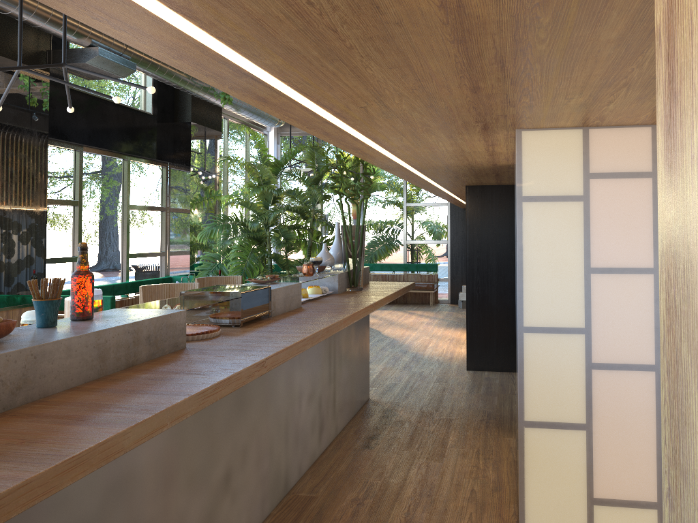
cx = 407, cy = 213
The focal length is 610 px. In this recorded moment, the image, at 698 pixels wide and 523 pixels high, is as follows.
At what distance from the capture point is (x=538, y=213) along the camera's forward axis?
9.90 ft

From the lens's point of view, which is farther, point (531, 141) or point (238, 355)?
point (531, 141)

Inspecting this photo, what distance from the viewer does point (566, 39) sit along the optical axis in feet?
5.37

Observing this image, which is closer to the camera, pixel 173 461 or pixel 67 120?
pixel 173 461

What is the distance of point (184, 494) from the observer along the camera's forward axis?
94.6 inches

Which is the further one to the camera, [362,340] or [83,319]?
[362,340]

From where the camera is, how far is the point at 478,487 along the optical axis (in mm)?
3575

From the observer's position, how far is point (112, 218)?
8.33 m

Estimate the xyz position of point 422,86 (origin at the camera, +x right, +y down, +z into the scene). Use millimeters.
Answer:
(54, -451, 2147)

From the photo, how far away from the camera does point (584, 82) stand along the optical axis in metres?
2.11

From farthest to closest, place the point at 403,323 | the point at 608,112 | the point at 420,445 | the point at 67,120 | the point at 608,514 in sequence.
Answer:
the point at 403,323 > the point at 67,120 > the point at 420,445 > the point at 608,514 > the point at 608,112

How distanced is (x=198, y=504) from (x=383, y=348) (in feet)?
17.9

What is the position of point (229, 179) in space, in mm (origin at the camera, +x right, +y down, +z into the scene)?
(-3452, -656, 11776)

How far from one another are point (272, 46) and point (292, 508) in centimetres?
265

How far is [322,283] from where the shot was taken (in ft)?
15.0

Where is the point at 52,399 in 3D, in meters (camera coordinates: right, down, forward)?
(-0.98, 0.51, 1.67)

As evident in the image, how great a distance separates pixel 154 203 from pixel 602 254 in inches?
314

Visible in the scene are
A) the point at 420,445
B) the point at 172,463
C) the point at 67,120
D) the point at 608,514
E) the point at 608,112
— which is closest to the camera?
the point at 172,463

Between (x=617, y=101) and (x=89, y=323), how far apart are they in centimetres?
212

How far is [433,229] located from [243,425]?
10.3 m

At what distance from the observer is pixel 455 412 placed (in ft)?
16.6

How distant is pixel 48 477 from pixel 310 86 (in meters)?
1.42

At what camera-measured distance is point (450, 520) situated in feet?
10.4
